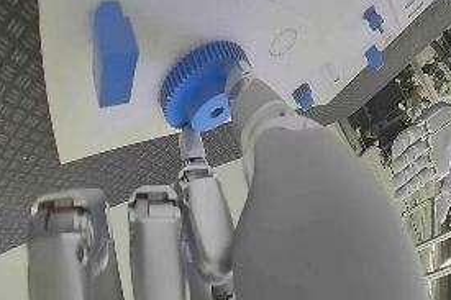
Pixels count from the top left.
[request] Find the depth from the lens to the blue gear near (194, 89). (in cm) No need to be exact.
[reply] about 12 cm
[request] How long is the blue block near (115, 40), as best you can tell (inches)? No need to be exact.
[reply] about 1 in
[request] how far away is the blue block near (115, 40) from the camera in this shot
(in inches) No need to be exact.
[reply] about 2 in
